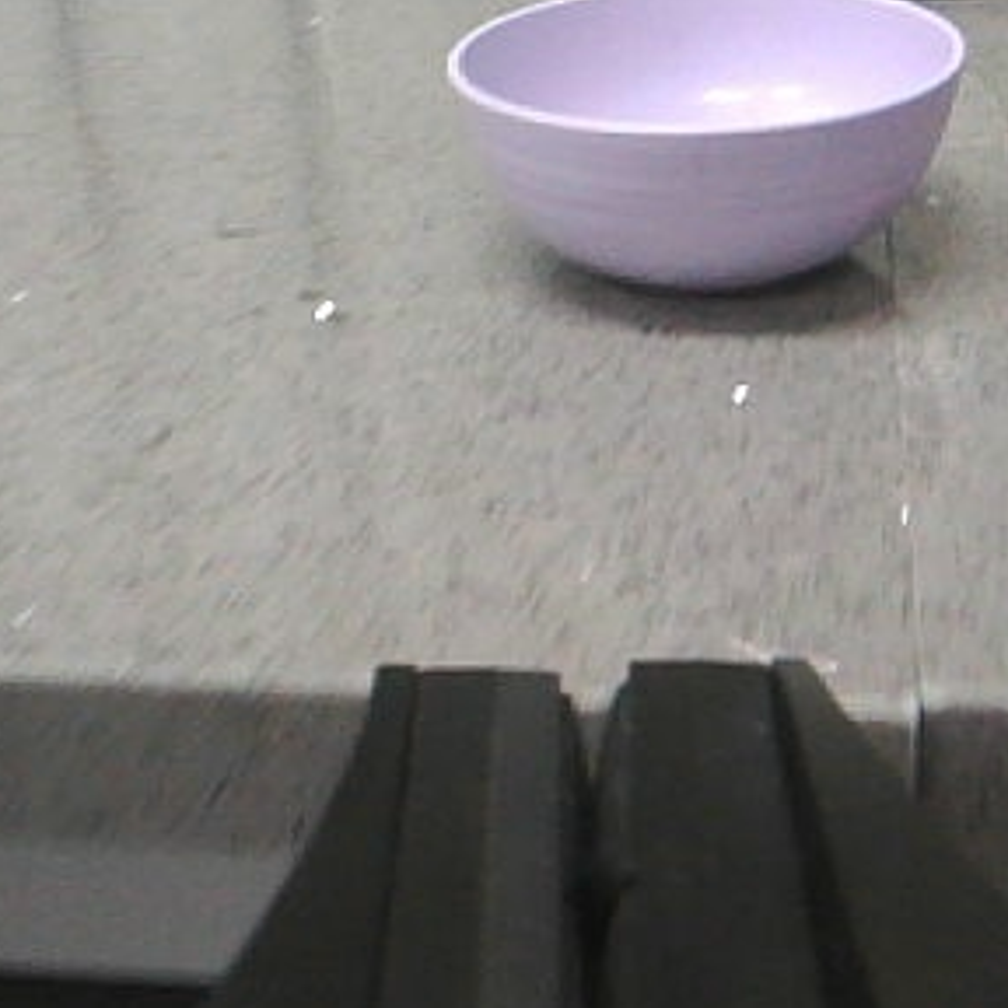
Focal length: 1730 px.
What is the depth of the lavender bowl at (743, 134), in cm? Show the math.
True size: about 11.4 cm
Endpoints: (477, 134), (939, 134)
Size in pixels = 939 - 477 = 462 px
Depth = focal length * true size / size in pixels = 1730 * 11.4 / 462 = 42.7 cm
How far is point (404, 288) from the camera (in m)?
0.47
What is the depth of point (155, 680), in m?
0.32
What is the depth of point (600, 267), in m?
0.44
